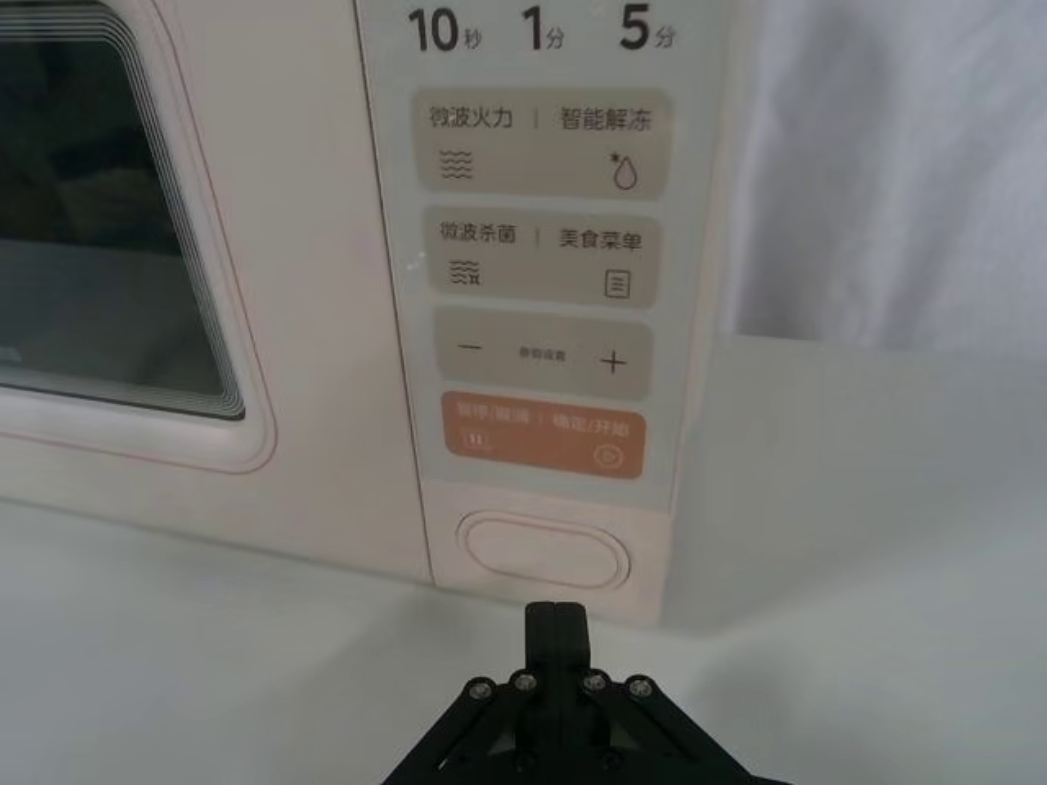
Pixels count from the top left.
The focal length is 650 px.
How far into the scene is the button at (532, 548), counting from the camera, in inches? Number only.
8.3
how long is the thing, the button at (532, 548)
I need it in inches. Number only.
2.2
